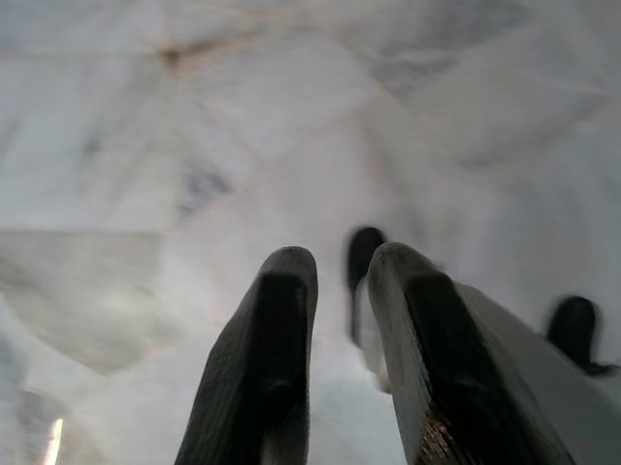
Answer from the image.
Guess how far pixel (x=169, y=208) is from the lens. Use millimeters.

704

Could you check if pixel (x=256, y=195) is closer to the camera than 300mm? Yes or no?

no

From where this photo was taken, how far away is pixel (x=66, y=259) in millimeters?

752

